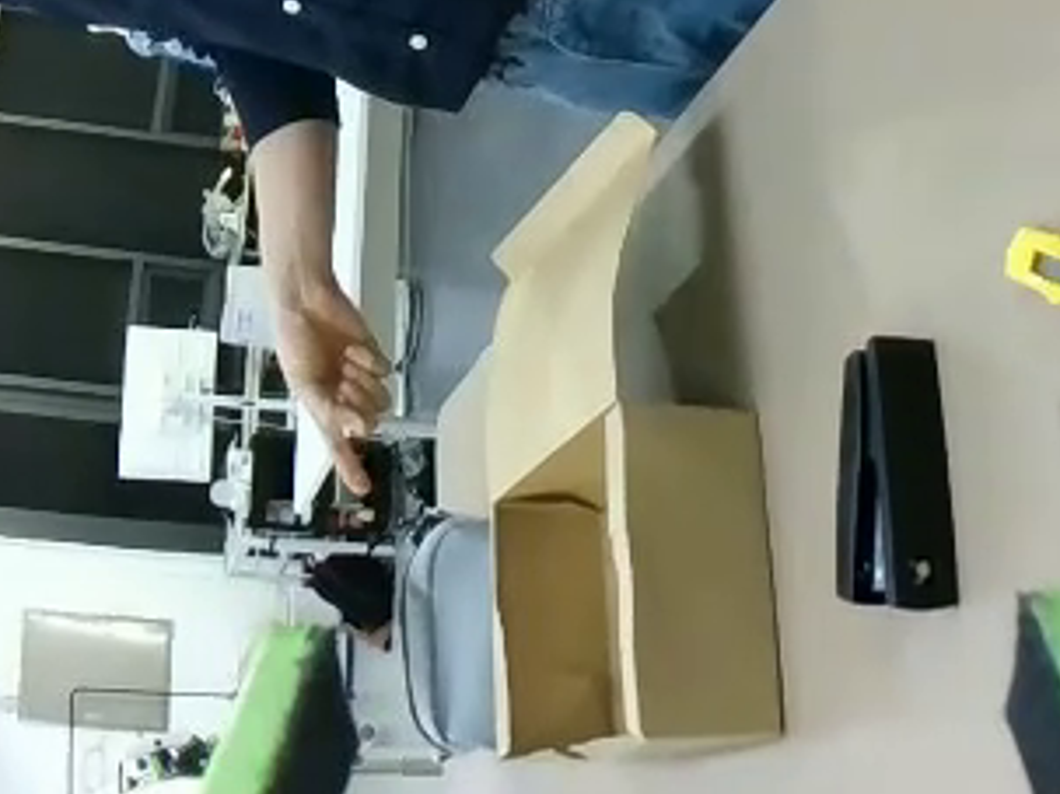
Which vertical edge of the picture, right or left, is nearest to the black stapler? right
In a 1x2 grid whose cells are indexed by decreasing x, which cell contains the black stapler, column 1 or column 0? column 0
